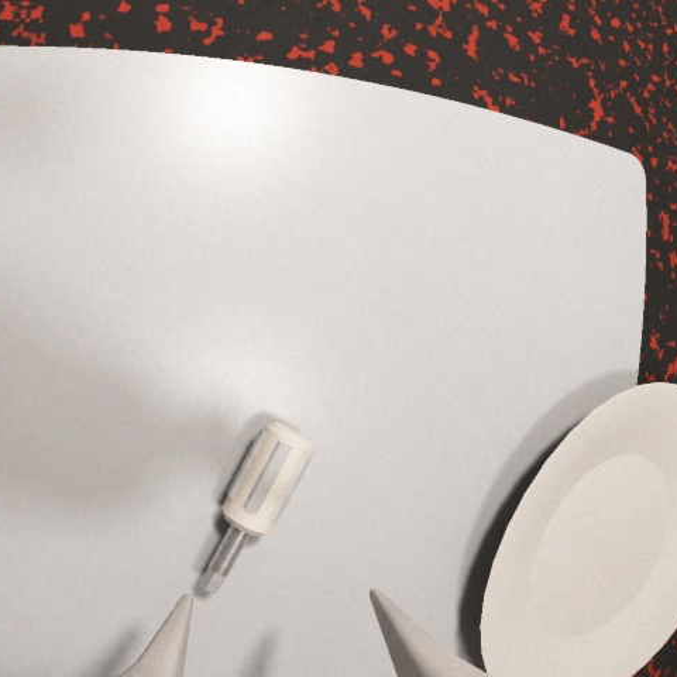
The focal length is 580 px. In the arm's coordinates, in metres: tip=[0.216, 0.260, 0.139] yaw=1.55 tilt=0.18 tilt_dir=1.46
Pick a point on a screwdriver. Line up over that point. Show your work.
Screwdriver: pixel (260, 494)
Going straight down, the gripper lands at: (245, 523)
Error right in the image ≈ 0.006 m
Error up in the image ≈ 0.012 m
Image right, in the arm's axes = (cos(yaw), sin(yaw)) = (cos(1.55), sin(1.55)) = (0.021, 1.000)
Image up, in the arm's axes = (-sin(yaw), cos(yaw)) = (-1.000, 0.021)
Move = error right × image right + error up × image up = 0.006 × (0.021, 1.000) + 0.012 × (-1.000, 0.021) = (-0.012, 0.006) m
Target = tip + move = (0.216, 0.260) + (-0.012, 0.006) = (0.204, 0.266) m
Distance to move = √((-0.012)² + 0.006²) = 0.013 m
Already lined up (within 0.02 m)? 0.013 < 0.02, so yes
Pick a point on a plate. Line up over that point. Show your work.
Plate: pixel (610, 540)
Going straight down, the gripper lands at: (245, 523)
Error right in the image ≈ 0.227 m
Error up in the image ≈ -0.055 m
Image right, in the arm's axes = (cos(yaw), sin(yaw)) = (cos(1.55), sin(1.55)) = (0.021, 1.000)
Image up, in the arm's axes = (-sin(yaw), cos(yaw)) = (-1.000, 0.021)
Move = error right × image right + error up × image up = 0.227 × (0.021, 1.000) + (-0.055) × (-1.000, 0.021) = (0.060, 0.226) m
Target = tip + move = (0.216, 0.260) + (0.060, 0.226) = (0.276, 0.486) m
Distance to move = √(0.060² + 0.226²) = 0.234 m
Already lined up (within 0.02 m)? 0.234 ≥ 0.02, so no
